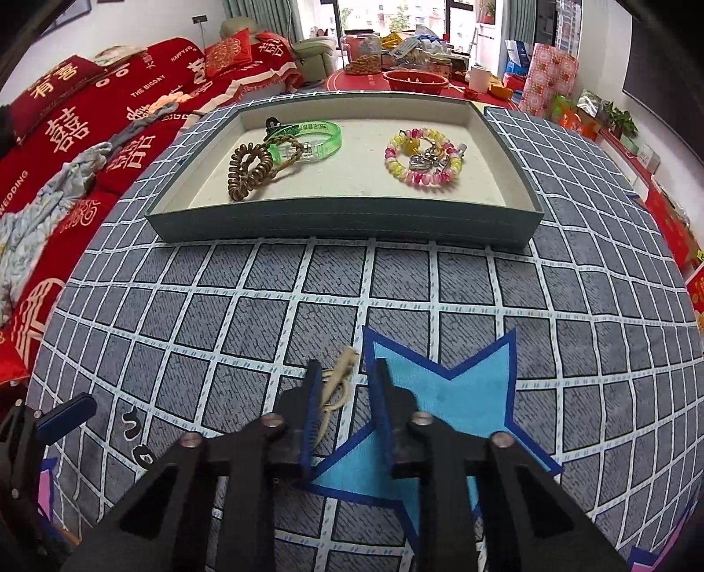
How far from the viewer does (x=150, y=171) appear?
0.290 meters

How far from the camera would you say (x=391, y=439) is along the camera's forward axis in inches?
2.88

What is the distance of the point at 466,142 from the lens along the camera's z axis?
0.233 m

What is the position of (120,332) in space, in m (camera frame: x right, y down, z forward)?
(-0.175, 0.025, 0.156)

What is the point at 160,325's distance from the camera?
0.156m

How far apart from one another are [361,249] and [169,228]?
0.152 m

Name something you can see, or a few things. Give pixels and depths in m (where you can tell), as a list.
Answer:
- cluttered red table (418, 66)
- brown coil bracelet (248, 172)
- pink-yellow bead bracelet (422, 159)
- beige cord (339, 378)
- green band (315, 146)
- grey-green tray (343, 224): 0.164 m

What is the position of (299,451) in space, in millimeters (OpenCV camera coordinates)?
(-13, 43, 69)

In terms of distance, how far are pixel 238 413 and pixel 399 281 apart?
115mm

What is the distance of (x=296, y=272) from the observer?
16.5 cm

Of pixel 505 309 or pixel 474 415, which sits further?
pixel 505 309

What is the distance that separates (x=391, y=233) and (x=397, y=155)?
102 millimetres

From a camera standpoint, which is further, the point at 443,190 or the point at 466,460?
the point at 443,190

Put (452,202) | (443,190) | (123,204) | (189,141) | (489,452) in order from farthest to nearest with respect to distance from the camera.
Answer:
(189,141) > (123,204) > (443,190) > (452,202) > (489,452)

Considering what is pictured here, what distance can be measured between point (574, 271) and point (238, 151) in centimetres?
28.9

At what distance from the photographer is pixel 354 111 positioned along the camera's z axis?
26.5 cm

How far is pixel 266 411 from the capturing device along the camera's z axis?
12.5cm

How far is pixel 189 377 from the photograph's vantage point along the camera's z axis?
5.36 inches
